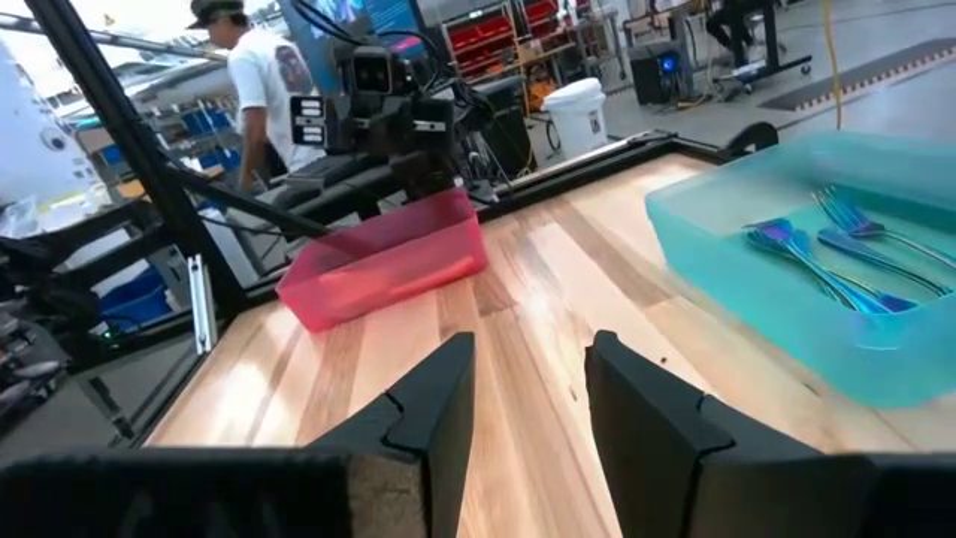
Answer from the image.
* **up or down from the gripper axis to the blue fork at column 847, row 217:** down
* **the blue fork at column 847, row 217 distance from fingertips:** 43.5 centimeters
